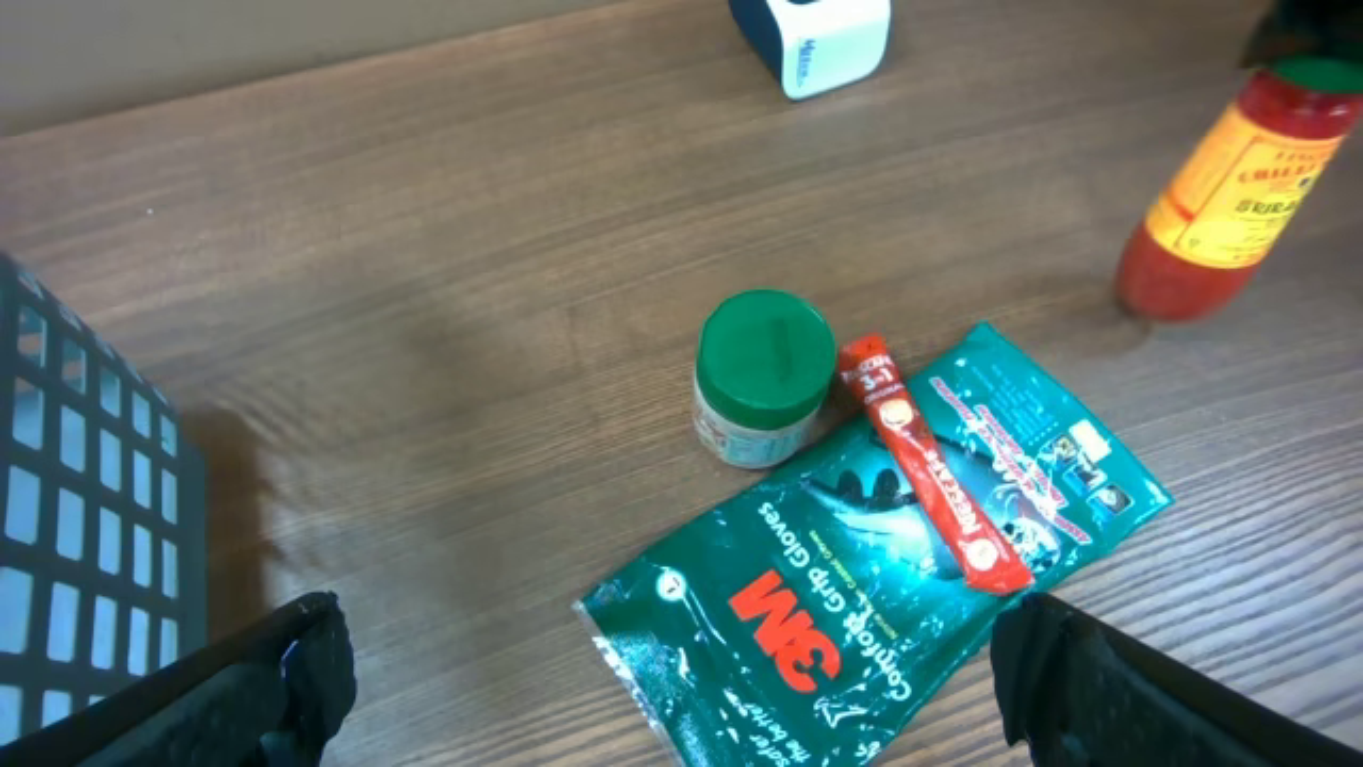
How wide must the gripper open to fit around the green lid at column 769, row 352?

6.4 cm

